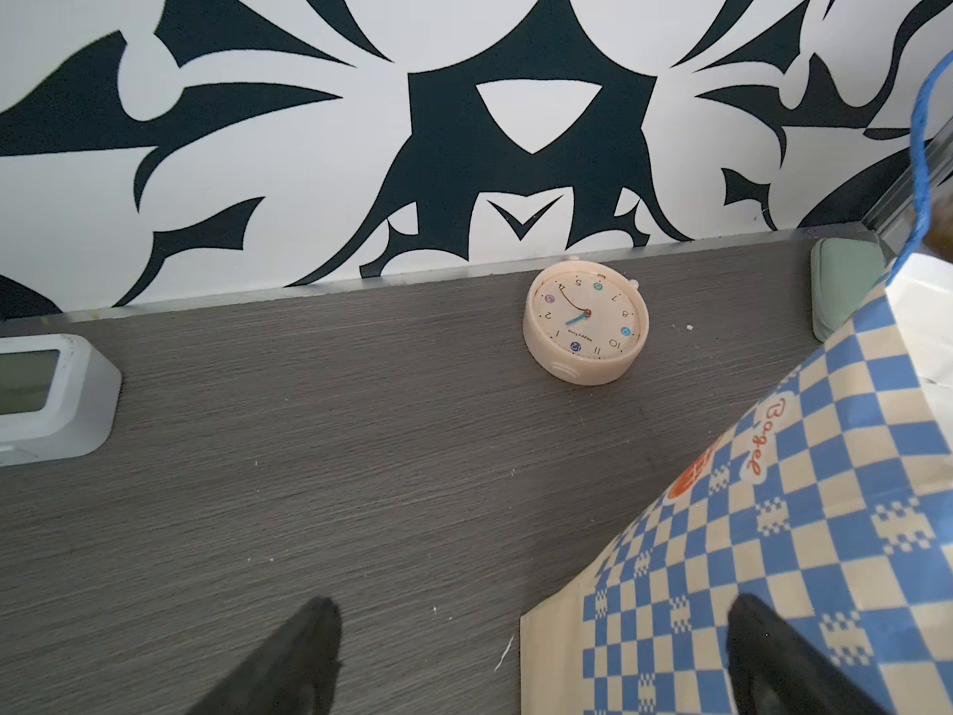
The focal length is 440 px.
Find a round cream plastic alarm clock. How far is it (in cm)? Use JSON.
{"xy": [587, 328], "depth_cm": 42.9}
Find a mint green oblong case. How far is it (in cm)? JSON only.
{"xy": [845, 291], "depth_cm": 50.6}
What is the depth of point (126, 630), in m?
0.276
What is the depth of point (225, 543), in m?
0.309
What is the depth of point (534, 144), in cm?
42.5
